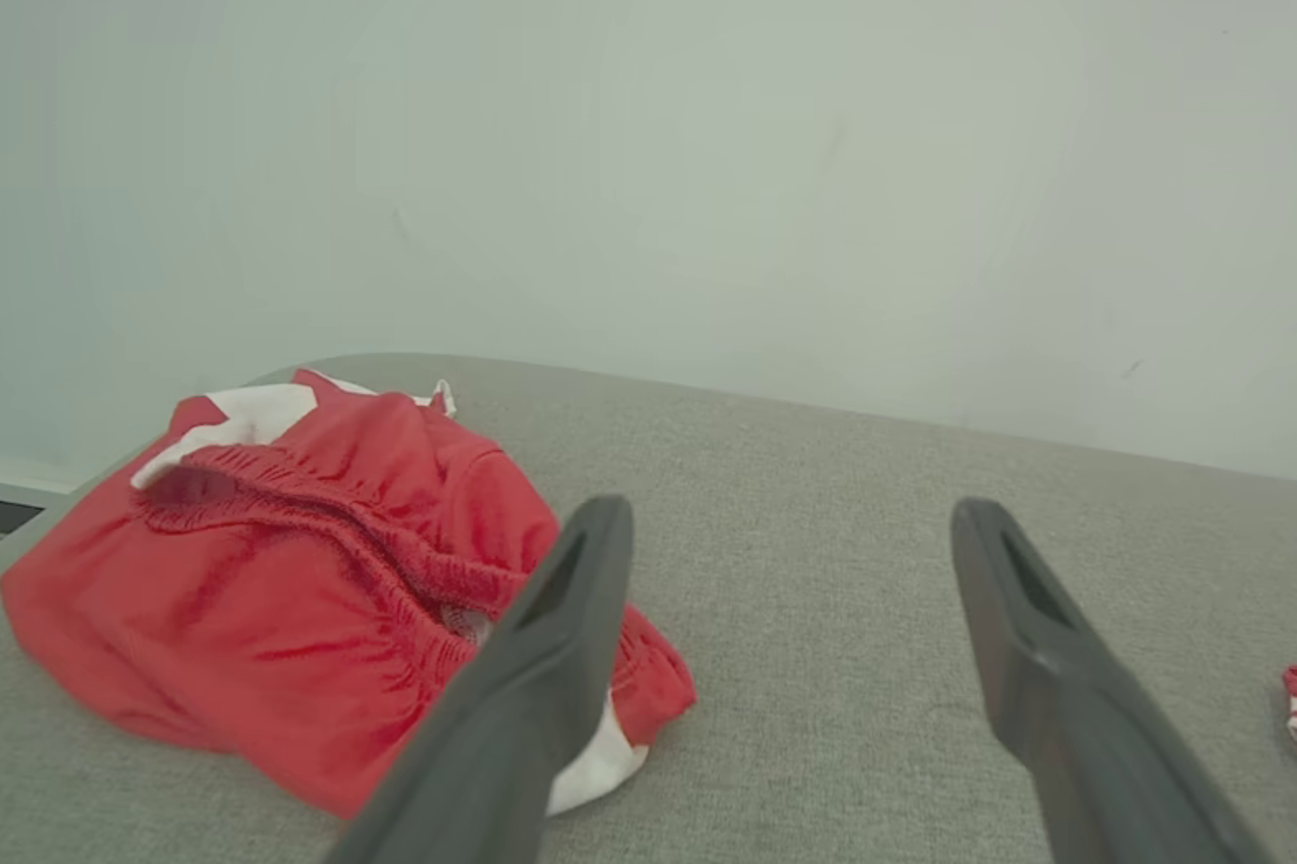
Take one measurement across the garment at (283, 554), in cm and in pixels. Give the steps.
Actual span ≈ 14.8 cm
Edges: (148, 736), (403, 395)
Span in the image = √((403 − 148)² + (736 − 395)²) = 426 px
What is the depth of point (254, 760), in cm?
20.3
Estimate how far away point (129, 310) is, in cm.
66.3
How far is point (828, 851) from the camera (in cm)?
21.5
